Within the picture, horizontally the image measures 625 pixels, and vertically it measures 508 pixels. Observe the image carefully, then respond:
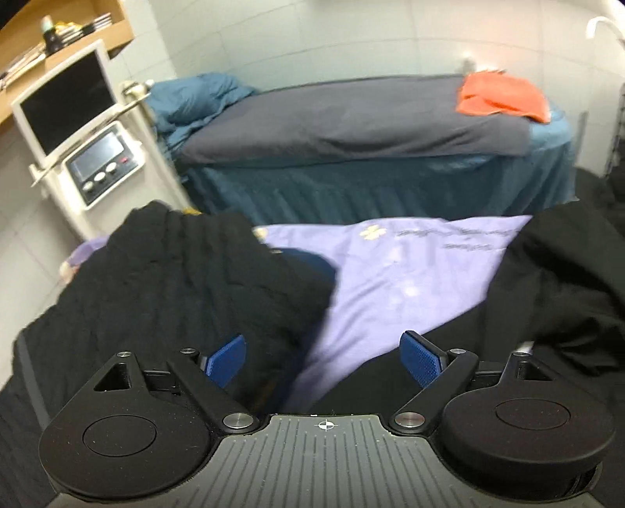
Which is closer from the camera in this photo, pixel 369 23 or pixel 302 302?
pixel 302 302

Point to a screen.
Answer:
(75, 126)

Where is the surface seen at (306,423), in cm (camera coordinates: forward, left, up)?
(6.2, 0.4, -3.7)

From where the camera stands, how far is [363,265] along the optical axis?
16.67 inches

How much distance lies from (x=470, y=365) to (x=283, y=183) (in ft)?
3.34

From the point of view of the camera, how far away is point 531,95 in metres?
0.57

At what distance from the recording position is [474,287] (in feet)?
1.17

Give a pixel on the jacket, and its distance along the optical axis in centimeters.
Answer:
[558, 281], 27.2 centimeters

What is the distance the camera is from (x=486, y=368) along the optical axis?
0.285 feet

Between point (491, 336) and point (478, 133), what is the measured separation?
55.5 centimetres

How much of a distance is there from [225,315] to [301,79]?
158.5 centimetres

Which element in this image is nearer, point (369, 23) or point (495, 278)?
point (495, 278)

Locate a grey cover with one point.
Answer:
(351, 117)

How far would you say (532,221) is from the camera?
338mm

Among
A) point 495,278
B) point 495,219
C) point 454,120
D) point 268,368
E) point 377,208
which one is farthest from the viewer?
point 377,208

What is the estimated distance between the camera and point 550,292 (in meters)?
0.27

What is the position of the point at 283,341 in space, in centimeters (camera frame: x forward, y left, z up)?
(22.5, 3.1, -6.0)

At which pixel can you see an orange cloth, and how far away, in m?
[500, 98], 0.598 m

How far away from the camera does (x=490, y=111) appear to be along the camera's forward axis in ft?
1.95

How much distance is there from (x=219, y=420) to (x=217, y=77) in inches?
70.95

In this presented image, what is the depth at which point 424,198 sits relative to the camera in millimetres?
797
